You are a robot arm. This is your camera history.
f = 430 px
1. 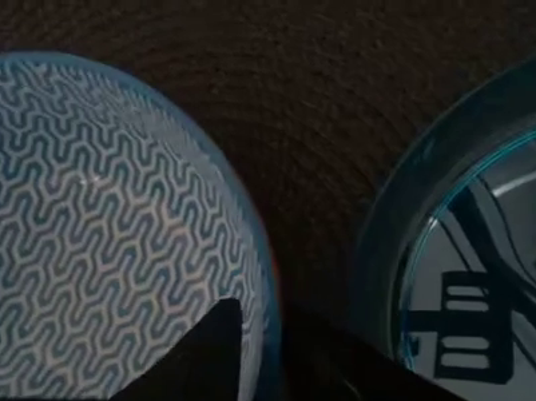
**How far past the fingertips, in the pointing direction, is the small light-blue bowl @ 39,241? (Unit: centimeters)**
Close to 2.5 cm.

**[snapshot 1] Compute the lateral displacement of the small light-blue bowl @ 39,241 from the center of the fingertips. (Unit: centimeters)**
My estimate is 6.7 cm to the left.

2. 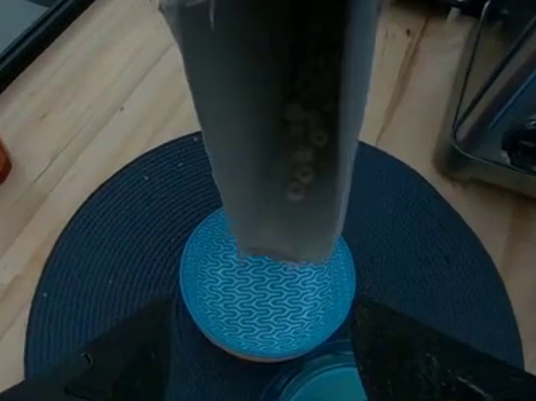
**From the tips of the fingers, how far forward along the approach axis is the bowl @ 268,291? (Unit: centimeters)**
Approx. 16.4 cm.

